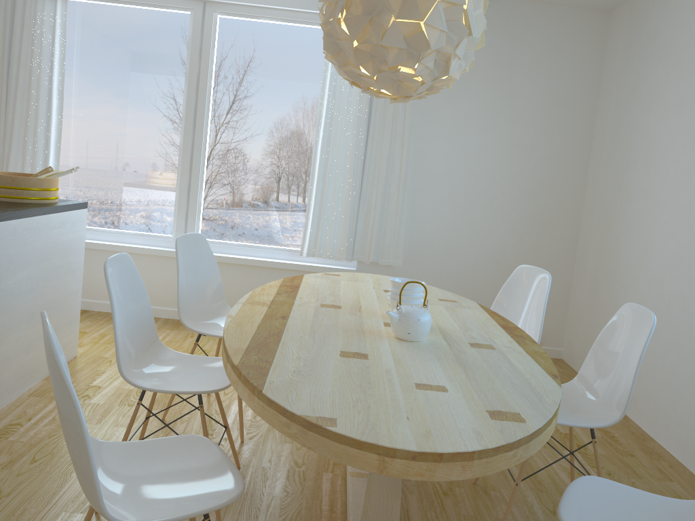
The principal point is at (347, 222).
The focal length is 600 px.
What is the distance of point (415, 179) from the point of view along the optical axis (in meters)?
4.63

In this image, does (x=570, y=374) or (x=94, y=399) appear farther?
(x=570, y=374)

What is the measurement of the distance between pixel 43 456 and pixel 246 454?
832 mm

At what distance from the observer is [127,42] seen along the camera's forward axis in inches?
182

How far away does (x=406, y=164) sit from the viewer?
455 centimetres

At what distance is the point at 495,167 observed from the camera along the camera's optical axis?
182 inches

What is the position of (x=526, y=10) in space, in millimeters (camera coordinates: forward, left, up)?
(4528, -1348, 1600)

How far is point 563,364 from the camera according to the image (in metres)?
4.61

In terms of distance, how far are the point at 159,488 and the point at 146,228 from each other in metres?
3.45

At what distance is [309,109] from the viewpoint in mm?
4675

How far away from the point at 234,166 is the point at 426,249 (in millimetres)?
1639

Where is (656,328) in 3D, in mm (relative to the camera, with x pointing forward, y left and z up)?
(3449, -1775, -609)

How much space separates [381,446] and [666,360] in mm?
2638

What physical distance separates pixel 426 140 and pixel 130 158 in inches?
90.9

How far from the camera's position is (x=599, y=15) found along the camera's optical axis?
4.53 m

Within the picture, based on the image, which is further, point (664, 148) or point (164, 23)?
point (164, 23)

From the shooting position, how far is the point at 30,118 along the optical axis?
4474mm

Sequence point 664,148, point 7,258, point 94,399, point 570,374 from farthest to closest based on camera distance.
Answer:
point 570,374 → point 664,148 → point 94,399 → point 7,258

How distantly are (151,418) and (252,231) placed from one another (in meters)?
2.04

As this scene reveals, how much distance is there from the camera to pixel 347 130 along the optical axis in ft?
14.8

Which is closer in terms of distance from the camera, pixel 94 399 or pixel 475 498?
pixel 475 498

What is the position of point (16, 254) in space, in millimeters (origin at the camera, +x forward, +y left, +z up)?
(2859, 1575, -153)

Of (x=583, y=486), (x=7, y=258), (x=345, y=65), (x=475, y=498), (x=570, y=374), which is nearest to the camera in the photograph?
(x=583, y=486)
